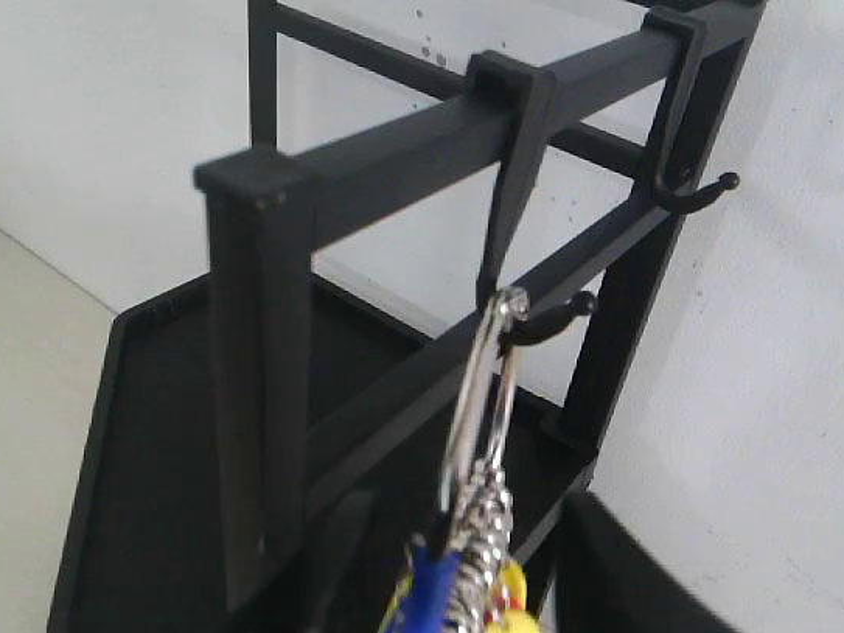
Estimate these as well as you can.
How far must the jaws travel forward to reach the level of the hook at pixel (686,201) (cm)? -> 12.7 cm forward.
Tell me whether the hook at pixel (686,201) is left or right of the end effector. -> My answer: right.
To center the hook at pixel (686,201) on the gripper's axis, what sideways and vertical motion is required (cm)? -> Go 6.4 cm right and 3.1 cm up.
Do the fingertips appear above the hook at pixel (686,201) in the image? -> No.
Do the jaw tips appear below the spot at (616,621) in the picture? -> No.
